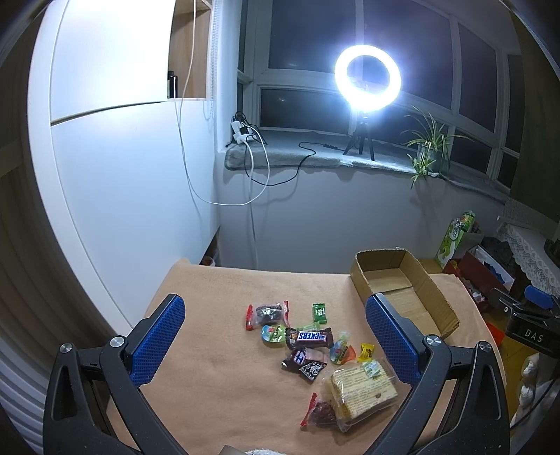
Q: How much farther from the camera is point (269, 121) than point (350, 216)? I need it in inches. Just the number.
A: 20.7
Q: Compute the depth of point (376, 89) in camera coordinates. I need it in inches. Just the number.
A: 25.2
Q: Which object lies further away from the lens, point (256, 65) or point (197, 92)?
A: point (256, 65)
Q: Is point (309, 68) in excess of 20in from the lens? Answer yes or no.
A: yes
Q: From where this photo was taken, how far away is point (292, 144)? I need it in inches. Just the number.
A: 35.0
